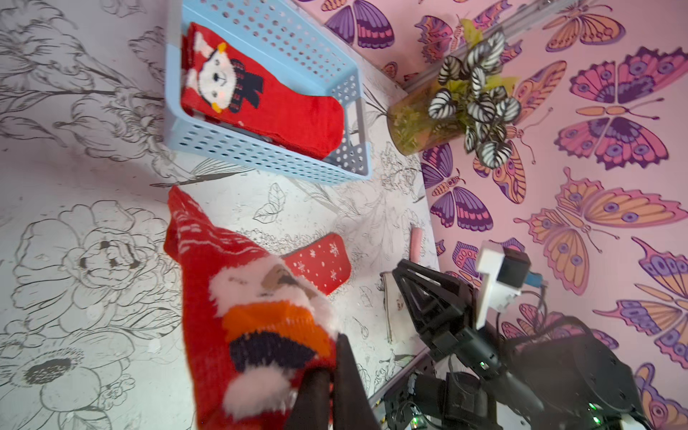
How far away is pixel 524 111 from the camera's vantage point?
603 mm

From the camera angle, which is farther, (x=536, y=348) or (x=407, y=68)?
(x=407, y=68)

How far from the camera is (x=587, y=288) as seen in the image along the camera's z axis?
1.706 ft

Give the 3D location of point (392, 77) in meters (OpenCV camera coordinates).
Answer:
(0.181, -0.377, 0.728)

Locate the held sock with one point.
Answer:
(230,297)

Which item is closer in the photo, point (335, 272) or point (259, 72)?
point (259, 72)

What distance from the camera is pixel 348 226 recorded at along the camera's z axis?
0.46 m

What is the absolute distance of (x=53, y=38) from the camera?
220 millimetres

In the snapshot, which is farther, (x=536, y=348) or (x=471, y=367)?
(x=471, y=367)

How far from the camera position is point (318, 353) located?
7.8 cm

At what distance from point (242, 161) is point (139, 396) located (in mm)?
240

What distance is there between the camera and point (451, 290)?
0.32 metres

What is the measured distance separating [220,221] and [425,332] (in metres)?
0.29

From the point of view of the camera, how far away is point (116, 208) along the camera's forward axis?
0.23 m

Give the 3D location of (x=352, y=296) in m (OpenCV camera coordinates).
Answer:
(0.036, 0.144, 0.432)

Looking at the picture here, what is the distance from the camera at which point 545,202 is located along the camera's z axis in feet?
1.88

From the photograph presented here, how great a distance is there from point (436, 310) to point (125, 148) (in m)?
0.39

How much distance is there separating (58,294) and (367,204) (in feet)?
1.45
